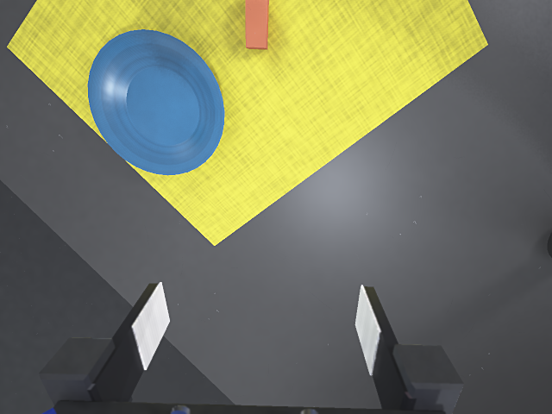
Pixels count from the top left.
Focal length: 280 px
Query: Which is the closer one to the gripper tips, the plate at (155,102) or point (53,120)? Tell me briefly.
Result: The plate, it's closer.
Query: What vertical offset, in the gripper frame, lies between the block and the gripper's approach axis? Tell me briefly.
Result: Looks like 0.144 metres up.
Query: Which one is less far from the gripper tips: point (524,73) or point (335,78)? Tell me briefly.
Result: Go with point (335,78).
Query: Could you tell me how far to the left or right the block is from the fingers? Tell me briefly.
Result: That's 0.018 metres to the left.
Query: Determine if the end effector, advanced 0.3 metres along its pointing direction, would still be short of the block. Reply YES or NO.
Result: NO
